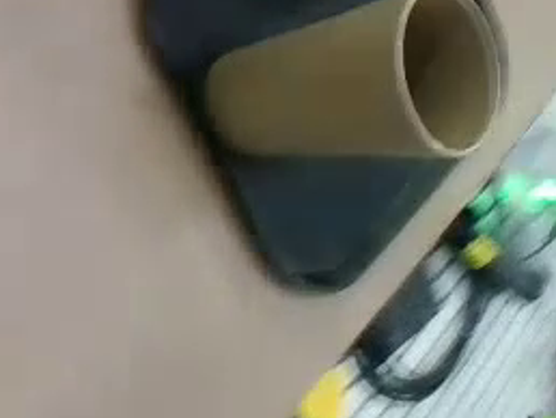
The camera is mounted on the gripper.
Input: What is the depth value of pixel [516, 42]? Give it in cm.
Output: 73 cm
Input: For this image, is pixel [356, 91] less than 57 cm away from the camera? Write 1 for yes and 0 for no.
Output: 1
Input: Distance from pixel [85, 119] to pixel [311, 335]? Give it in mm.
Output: 211 mm
